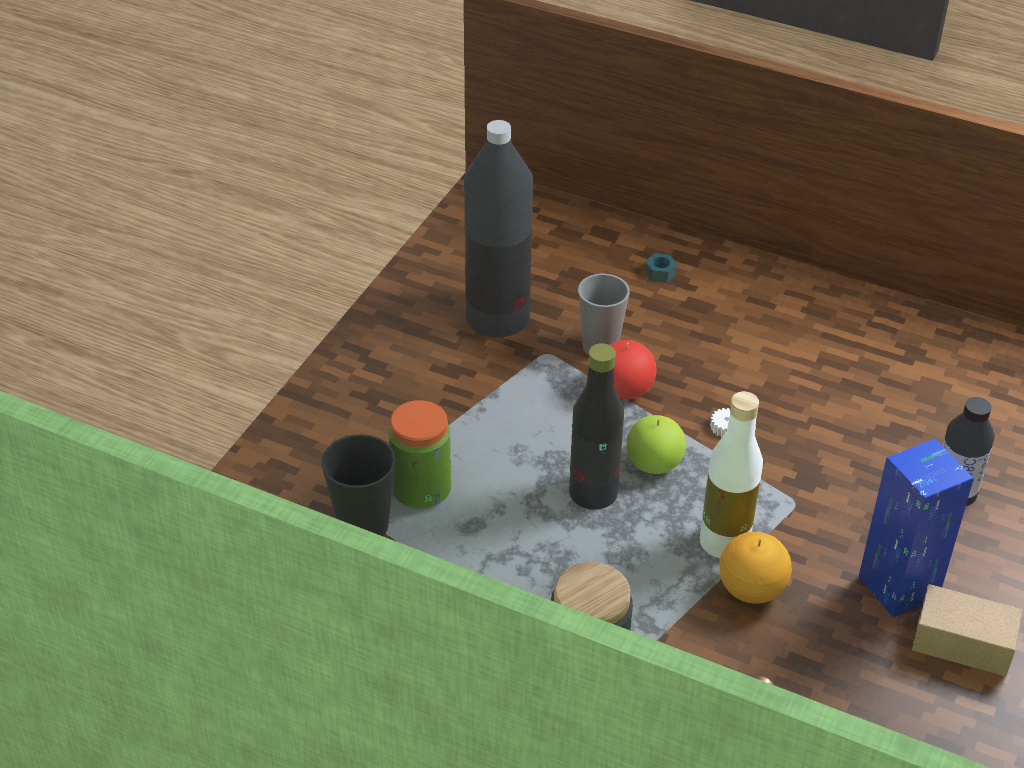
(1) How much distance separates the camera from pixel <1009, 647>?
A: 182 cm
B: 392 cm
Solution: A
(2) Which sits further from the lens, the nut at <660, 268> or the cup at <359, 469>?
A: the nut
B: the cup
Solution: A
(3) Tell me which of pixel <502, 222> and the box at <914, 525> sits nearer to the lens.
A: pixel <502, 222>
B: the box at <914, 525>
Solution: B
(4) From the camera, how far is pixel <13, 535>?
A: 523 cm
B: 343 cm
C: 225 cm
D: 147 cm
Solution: D
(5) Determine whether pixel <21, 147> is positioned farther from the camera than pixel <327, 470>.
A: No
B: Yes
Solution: B
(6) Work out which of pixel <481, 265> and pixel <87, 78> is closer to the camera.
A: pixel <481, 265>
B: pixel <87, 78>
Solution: A
